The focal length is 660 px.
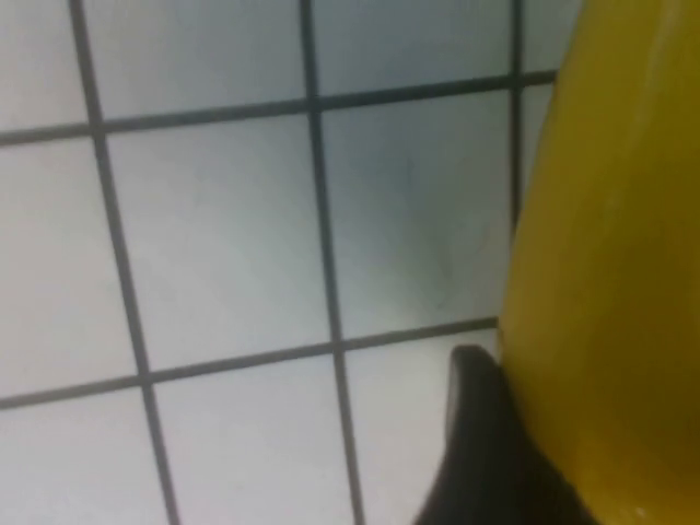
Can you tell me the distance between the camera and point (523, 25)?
0.471ft

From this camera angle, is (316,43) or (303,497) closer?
(316,43)

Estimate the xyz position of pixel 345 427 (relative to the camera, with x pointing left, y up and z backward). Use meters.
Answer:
(0.001, -0.036, -0.157)

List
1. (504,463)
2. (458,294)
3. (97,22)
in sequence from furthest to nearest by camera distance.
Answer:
(458,294), (97,22), (504,463)

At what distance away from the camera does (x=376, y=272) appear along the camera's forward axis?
0.494 feet

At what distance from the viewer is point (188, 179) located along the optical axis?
0.460 feet

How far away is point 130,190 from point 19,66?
31mm

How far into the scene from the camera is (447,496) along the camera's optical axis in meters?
0.072

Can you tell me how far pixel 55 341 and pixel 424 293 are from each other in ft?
0.267

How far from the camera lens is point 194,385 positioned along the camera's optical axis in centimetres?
14.9

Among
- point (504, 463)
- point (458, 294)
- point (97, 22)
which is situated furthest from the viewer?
point (458, 294)

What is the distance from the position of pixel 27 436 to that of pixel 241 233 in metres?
0.064

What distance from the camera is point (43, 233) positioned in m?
0.138

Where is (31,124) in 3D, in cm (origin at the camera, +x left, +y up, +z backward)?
(6.3, 3.1, -13.4)

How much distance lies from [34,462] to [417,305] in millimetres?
92

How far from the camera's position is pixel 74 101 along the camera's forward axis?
135 mm

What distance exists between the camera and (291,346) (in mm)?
151

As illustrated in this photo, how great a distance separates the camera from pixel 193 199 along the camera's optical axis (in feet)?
0.463

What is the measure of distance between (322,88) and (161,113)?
3.4cm

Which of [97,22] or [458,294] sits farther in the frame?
[458,294]

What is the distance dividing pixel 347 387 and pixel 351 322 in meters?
0.016

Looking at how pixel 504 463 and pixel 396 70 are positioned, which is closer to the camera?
pixel 504 463

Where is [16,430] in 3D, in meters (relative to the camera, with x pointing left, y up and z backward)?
(0.071, -0.033, -0.144)
